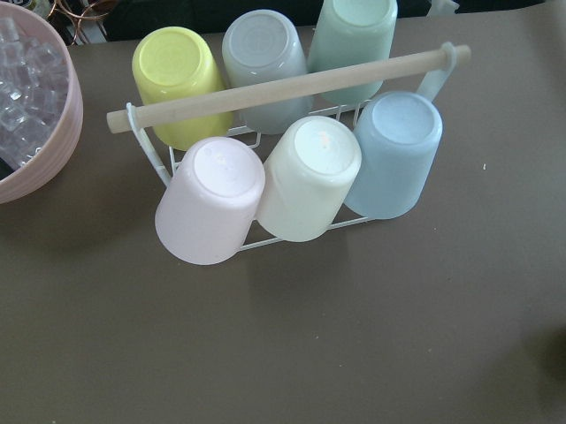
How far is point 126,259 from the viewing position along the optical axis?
1.338ft

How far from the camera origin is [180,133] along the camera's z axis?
1.104ft

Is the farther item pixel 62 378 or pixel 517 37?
pixel 517 37

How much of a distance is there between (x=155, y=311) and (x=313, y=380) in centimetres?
16.4

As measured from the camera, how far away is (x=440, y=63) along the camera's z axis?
28.5cm

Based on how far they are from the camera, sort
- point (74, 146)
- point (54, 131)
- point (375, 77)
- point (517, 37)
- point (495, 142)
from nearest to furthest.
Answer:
point (375, 77)
point (54, 131)
point (74, 146)
point (495, 142)
point (517, 37)

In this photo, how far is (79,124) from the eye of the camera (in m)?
0.39

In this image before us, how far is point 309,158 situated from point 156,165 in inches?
4.96

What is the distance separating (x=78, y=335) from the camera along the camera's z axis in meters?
0.39

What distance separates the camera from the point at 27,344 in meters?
0.38

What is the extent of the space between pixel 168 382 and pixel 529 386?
13.43 inches

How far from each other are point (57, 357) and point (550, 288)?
48.7 centimetres

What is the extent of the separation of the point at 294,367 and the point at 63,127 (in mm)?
300

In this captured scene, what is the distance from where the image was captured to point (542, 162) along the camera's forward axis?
1.493 ft

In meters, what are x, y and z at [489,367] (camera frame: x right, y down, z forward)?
(0.198, 0.147, 0.394)

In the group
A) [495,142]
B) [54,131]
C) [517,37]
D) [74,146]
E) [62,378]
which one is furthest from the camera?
[517,37]

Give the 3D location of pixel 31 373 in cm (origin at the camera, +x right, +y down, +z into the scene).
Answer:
(-23.1, 14.6, 37.6)

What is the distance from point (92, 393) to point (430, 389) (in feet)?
1.02

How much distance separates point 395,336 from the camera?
39.8 cm

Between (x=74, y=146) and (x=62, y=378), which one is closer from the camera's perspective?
(x=62, y=378)

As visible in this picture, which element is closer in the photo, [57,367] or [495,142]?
[57,367]

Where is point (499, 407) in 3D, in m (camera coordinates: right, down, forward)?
(0.203, 0.182, 0.385)

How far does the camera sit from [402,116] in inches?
11.27
